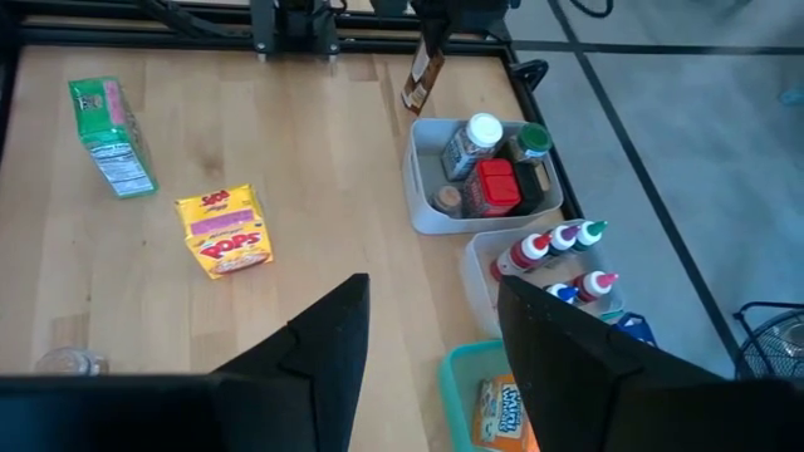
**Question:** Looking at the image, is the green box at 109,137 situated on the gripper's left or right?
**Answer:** For the green box at 109,137, it's left.

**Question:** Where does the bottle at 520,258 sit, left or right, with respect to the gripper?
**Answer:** Right.

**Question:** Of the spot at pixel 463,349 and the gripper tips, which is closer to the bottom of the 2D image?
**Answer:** The spot at pixel 463,349 is nearer the bottom of the 2D image than the gripper tips.

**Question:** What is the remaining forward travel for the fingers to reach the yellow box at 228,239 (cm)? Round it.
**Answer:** Estimated 27 cm.

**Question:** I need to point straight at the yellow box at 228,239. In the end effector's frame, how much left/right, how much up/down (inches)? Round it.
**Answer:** Move 7 in to the left and 4 in down.

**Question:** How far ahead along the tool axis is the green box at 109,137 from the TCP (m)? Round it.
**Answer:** It's 0.29 m.

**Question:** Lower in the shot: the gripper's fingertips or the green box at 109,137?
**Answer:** The gripper's fingertips are lower in the shot.

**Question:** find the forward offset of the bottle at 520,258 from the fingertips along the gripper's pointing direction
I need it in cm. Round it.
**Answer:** 35 cm in the pointing direction.

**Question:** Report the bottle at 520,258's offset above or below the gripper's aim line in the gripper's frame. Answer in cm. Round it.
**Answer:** The up/down move of the end effector in its own frame that lines it up with the bottle at 520,258 is 16 cm down.

